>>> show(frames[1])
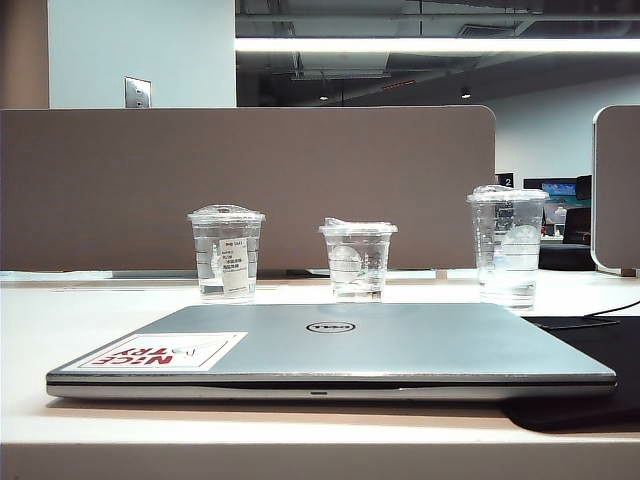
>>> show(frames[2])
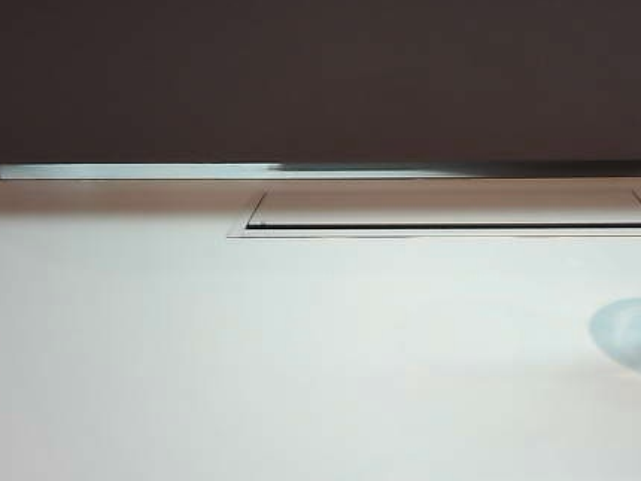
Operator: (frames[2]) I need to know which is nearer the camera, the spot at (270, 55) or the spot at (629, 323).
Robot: the spot at (629, 323)
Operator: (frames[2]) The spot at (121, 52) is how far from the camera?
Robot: approx. 73.5 centimetres
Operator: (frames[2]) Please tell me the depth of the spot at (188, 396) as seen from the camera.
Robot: approx. 42.1 centimetres
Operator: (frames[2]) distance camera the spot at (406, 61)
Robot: approx. 69.1 centimetres
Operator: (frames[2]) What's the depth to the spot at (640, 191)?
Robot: approx. 68.2 centimetres
